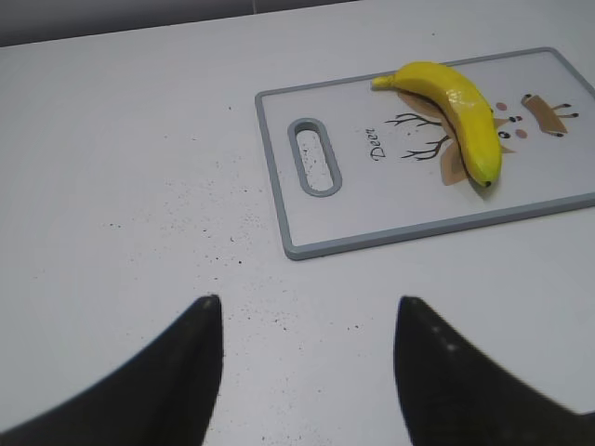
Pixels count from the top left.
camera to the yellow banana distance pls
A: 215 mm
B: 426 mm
B: 426 mm
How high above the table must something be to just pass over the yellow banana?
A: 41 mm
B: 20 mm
A: 41 mm
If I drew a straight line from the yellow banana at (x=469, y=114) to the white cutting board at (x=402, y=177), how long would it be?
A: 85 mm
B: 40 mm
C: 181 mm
A: 85 mm
